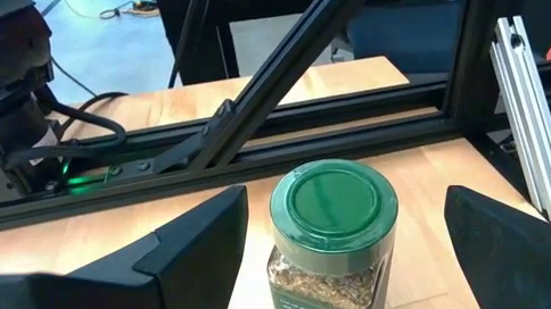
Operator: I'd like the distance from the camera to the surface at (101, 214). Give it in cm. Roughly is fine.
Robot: Maybe 29 cm.
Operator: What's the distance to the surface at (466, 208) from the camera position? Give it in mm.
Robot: 90 mm, roughly.
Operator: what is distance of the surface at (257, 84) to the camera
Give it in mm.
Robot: 257 mm or so.
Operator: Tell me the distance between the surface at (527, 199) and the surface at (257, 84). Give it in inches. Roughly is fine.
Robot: About 8 in.
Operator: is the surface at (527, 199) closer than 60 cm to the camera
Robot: Yep
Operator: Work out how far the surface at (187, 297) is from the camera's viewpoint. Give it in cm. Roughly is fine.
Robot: Approximately 7 cm.
